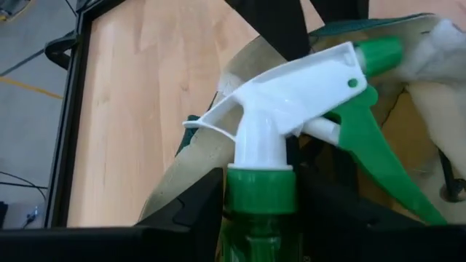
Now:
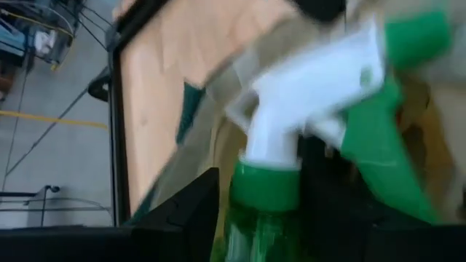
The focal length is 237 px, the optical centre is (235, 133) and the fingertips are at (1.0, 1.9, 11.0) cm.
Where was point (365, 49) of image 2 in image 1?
[347, 61]
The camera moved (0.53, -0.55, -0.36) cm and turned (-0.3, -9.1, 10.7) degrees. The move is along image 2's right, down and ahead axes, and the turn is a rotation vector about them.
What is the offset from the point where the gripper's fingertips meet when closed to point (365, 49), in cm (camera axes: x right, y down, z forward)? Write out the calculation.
In image 1: (347, 61)
Lens distortion: small
Without the rotation = (347, 61) rotated by (0.3, 9.1, -10.7) degrees = (380, 28)
Disparity in y = 28 - 49 = -21 px
Pixels from centre = 28 - 133 = -105 px
Depth = (focal length * move down - pixels from centre * move ahead) / disparity = (237 * (-0.55) - (-105) * (-0.36)) / (-21) = (-130.35 - 37.8) / (-21) = -168.15 / (-21) = 8.0 cm
Right of the camera = (x - centre x) * depth / focal length = (365 - 235) * 8.0 / 237 = 4.4 cm
Down from the camera = (y - centre y) * depth / focal length = (49 - 133) * 8.0 / 237 = -2.8 cm
From the fingertips = (right, down, depth) - fingertips = (4.4, -2.8, 8.0) - (1.0, 1.9, 11.0) = (3.4, -4.7, -3.0) cm
If I closed now, would that point be between the fingertips? no
